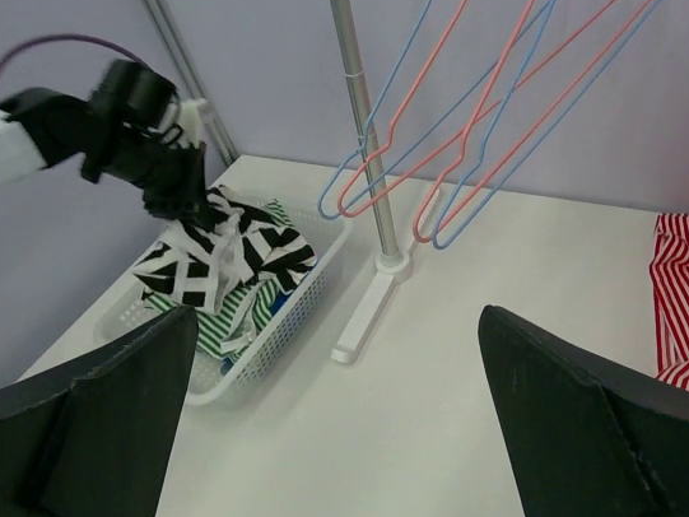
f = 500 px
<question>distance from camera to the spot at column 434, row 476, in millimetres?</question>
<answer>559 millimeters</answer>
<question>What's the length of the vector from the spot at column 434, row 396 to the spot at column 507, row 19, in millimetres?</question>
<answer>498 millimeters</answer>
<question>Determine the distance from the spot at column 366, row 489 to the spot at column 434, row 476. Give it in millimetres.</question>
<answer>79 millimeters</answer>
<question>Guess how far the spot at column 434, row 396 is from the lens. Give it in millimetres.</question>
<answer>625 millimeters</answer>
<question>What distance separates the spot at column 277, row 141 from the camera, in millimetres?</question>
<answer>1068 millimeters</answer>
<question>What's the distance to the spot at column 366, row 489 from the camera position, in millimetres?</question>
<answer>568 millimeters</answer>
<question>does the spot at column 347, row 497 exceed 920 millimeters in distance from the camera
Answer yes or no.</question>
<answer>no</answer>
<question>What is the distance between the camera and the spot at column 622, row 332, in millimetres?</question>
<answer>621 millimeters</answer>
